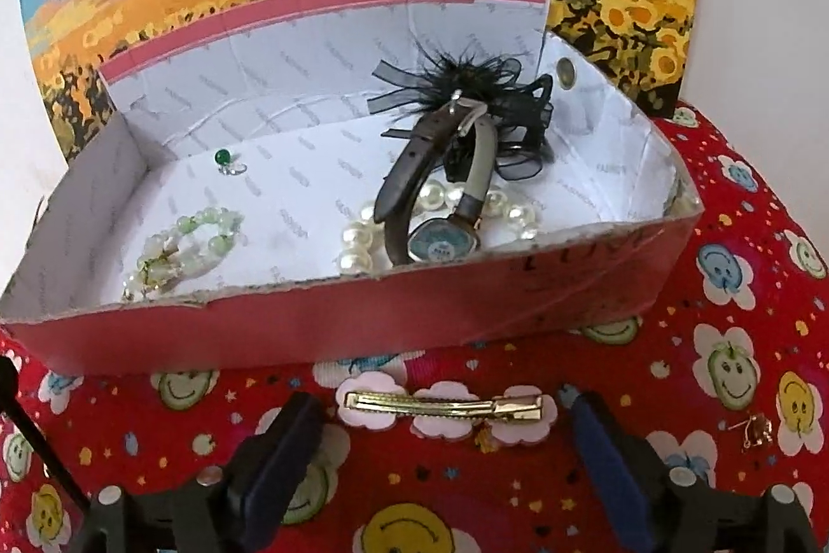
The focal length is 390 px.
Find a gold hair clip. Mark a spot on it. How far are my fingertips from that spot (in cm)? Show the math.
Where the fingertips would meet: pixel (447, 402), depth ~ 12.9 cm
Gold hair clip: pixel (449, 408), depth ~ 10.9 cm
Forward = object depth - fingertip depth = 10.9 - 12.9 = -2.0 cm
Right of the fingertips ~ 0.0 cm
Down from the fingertips ~ -0.4 cm
Straight-line distance = sqrt(forward**2 + right**2 + down**2) = sqrt((-2.0)**2 + 0.0**2 + (-0.4)**2) = 2.0 cm
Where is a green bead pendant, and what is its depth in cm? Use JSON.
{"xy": [223, 158], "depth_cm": 19.2}
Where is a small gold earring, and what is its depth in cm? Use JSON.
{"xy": [758, 433], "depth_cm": 10.2}
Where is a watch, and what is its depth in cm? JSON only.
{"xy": [445, 243], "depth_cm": 14.4}
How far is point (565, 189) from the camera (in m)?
0.175
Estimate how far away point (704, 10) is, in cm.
20.7
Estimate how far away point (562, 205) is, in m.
0.168
